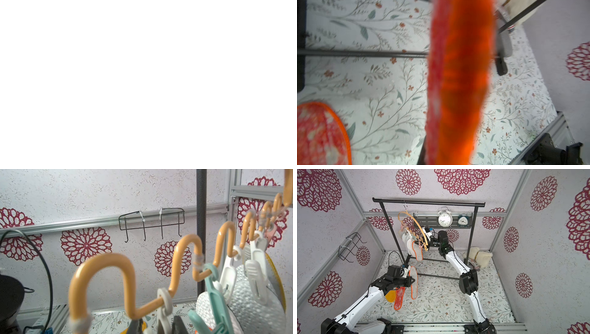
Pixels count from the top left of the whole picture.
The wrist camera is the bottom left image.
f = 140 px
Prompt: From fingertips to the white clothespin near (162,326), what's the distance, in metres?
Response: 0.016

